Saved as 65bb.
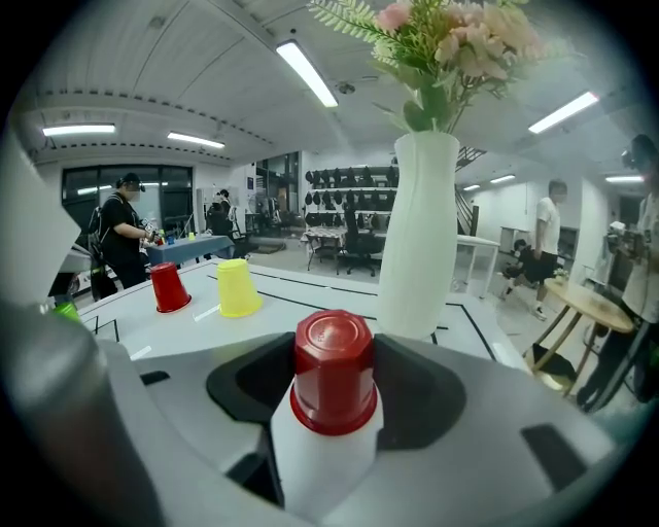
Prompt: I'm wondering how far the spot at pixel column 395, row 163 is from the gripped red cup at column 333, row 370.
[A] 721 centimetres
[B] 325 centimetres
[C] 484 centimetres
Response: B

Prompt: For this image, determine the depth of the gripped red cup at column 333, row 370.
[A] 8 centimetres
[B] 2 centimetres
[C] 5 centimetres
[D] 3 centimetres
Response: A

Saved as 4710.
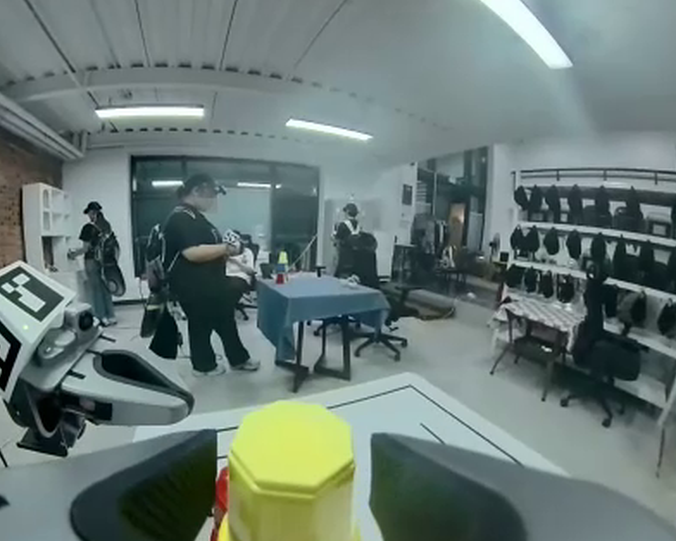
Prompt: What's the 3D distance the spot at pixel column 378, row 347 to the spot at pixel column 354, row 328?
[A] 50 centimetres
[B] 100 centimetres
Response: A

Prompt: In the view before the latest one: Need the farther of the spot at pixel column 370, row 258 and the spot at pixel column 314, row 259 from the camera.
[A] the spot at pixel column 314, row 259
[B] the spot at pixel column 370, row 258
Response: A

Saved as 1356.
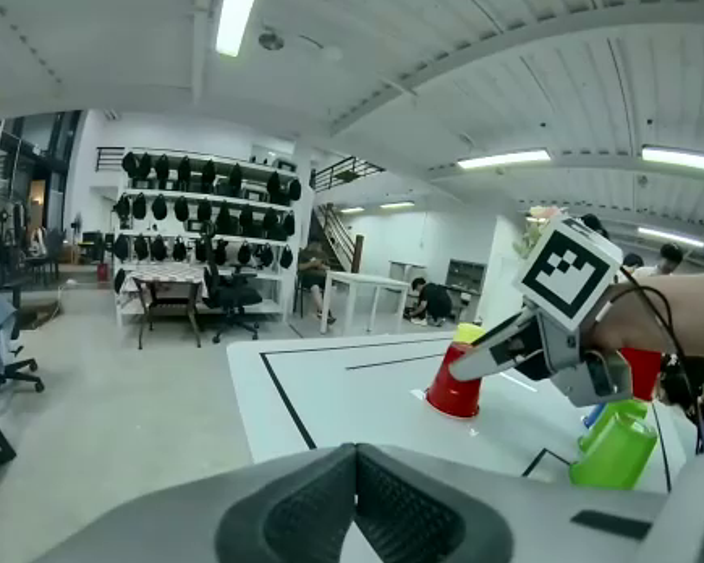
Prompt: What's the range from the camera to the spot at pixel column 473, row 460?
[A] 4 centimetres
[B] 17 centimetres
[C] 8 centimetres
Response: B

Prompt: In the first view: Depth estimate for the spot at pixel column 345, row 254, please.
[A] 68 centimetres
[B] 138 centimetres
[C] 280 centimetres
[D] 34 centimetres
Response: C

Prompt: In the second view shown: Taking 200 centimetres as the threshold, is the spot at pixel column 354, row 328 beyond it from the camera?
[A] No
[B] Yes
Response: B

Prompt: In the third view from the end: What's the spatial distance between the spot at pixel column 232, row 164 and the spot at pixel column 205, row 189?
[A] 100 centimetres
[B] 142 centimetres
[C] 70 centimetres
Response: B

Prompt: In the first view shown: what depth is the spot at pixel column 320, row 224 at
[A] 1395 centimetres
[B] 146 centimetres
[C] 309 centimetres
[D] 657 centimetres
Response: C

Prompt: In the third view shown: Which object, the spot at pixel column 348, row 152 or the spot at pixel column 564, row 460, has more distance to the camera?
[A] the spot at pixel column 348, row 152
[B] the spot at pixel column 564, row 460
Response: A

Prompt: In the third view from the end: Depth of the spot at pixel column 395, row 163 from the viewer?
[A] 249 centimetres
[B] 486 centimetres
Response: A

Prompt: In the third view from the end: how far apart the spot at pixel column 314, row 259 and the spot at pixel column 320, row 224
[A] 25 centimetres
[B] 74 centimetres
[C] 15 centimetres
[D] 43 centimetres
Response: B

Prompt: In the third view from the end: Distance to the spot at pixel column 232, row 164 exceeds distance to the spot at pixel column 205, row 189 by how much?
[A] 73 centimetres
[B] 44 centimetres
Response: A

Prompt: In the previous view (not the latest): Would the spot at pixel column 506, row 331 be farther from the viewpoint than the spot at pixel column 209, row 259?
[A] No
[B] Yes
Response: B

